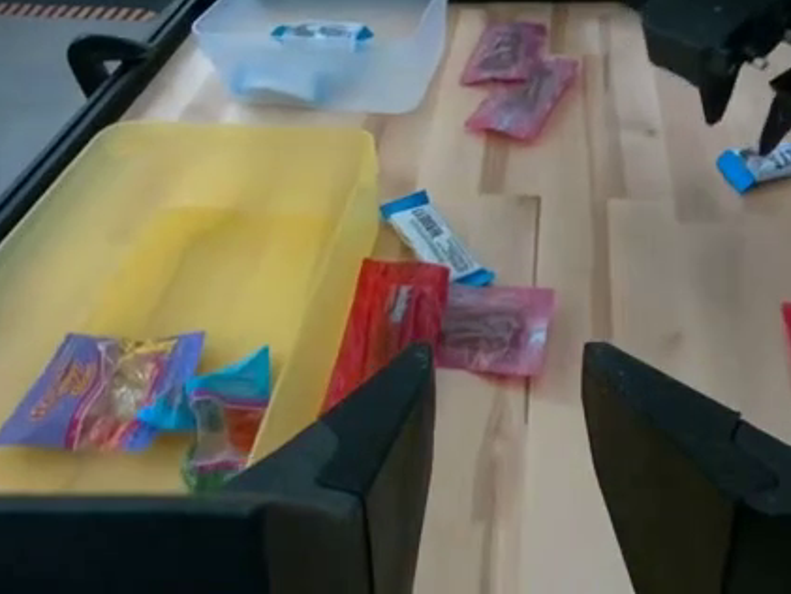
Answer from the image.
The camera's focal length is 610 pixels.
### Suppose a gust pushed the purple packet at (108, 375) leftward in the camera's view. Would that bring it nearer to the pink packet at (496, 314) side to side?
no

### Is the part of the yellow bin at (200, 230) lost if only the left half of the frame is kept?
no

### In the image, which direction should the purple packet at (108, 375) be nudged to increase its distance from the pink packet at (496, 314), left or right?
left

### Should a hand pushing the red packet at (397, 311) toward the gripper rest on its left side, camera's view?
yes

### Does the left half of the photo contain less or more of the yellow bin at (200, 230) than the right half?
more

